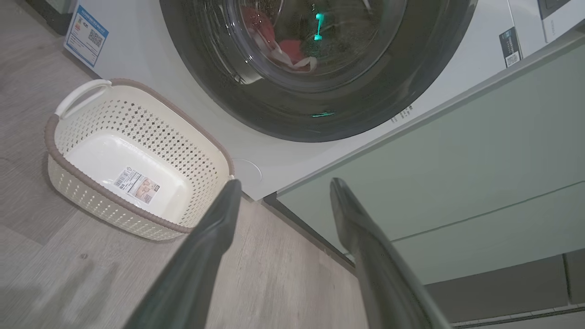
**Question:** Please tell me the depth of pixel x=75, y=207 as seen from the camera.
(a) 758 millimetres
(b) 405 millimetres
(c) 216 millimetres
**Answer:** b

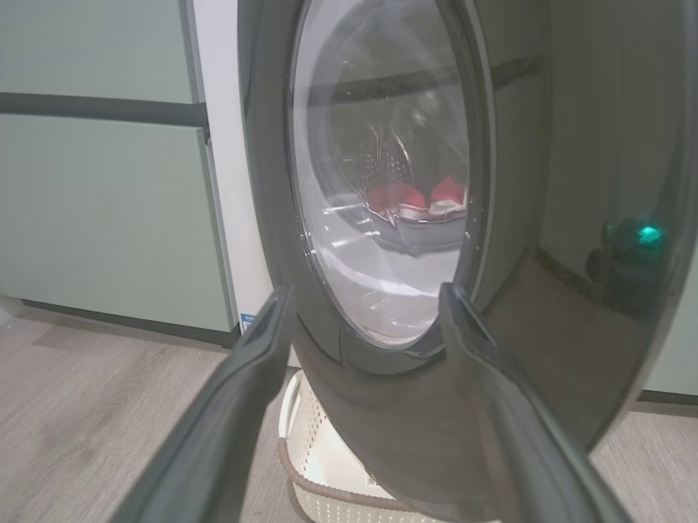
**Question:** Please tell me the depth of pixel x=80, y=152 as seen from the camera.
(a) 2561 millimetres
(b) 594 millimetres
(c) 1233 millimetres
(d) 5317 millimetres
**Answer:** b

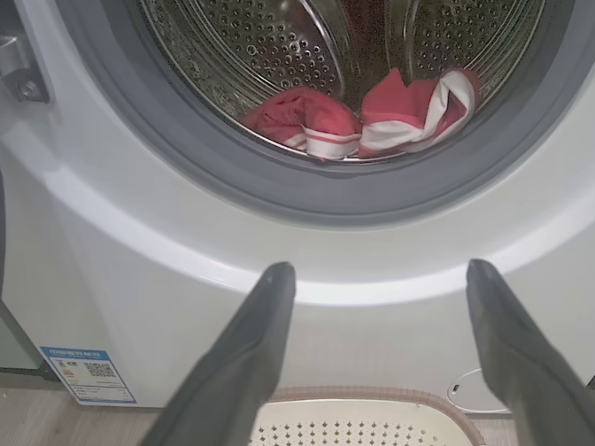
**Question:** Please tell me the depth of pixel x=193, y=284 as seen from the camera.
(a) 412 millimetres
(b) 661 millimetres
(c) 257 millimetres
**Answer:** a

